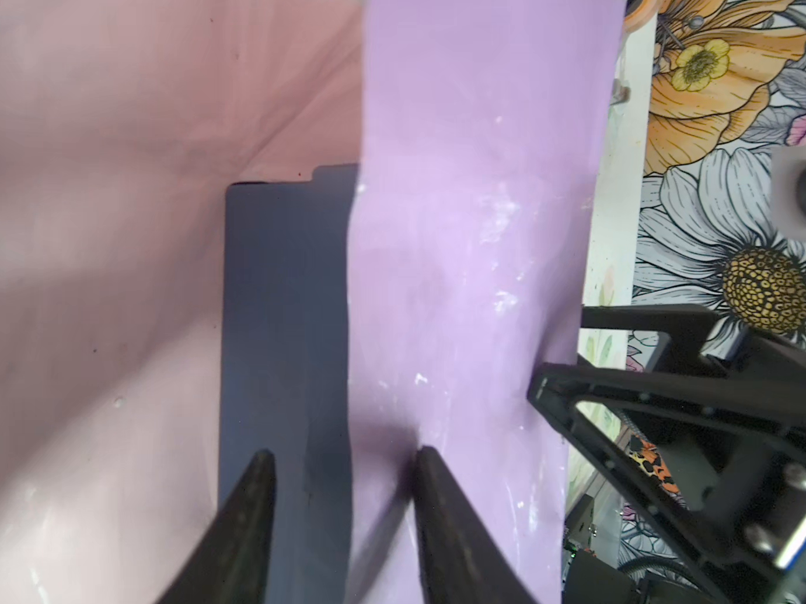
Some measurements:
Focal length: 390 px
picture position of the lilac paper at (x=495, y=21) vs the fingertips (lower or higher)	higher
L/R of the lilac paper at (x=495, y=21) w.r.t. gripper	right
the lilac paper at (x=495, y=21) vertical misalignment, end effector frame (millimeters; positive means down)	-90
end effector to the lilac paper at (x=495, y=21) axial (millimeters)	22
